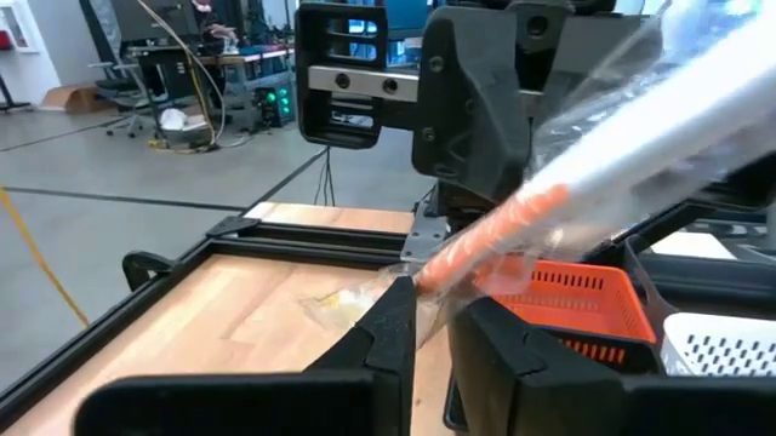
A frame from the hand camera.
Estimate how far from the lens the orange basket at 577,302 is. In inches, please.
16.7 inches

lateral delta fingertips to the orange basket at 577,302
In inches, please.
right 7.5 inches

